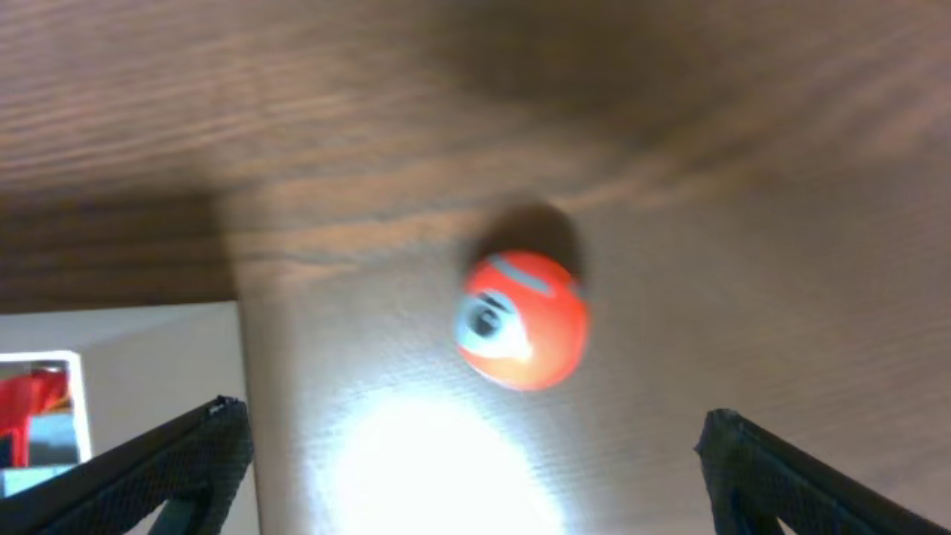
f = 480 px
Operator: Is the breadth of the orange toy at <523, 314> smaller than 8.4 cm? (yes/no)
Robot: yes
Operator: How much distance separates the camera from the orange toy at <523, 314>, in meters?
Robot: 0.189 m
